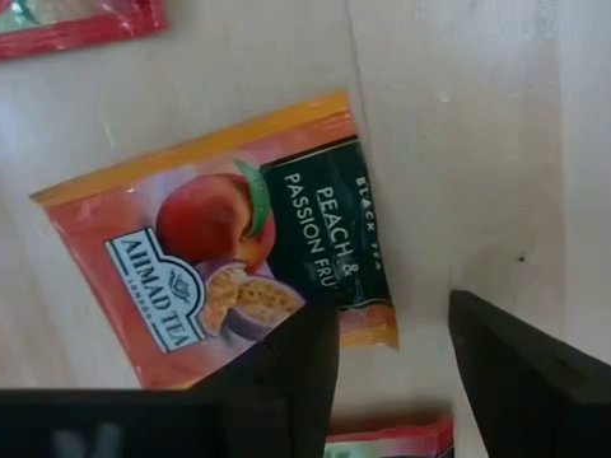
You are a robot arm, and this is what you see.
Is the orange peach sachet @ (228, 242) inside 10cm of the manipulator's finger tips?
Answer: yes
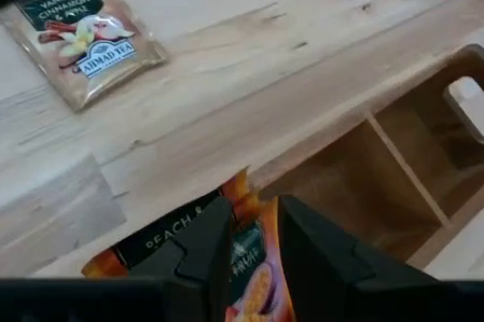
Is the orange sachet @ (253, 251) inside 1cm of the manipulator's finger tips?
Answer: no
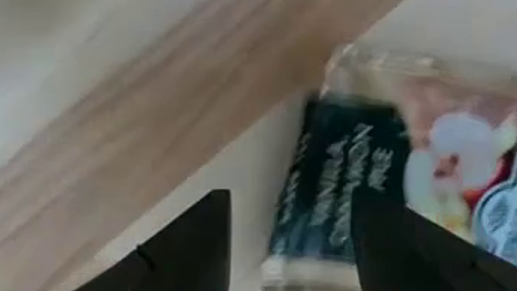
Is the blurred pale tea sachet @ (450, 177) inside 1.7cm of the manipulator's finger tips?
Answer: no
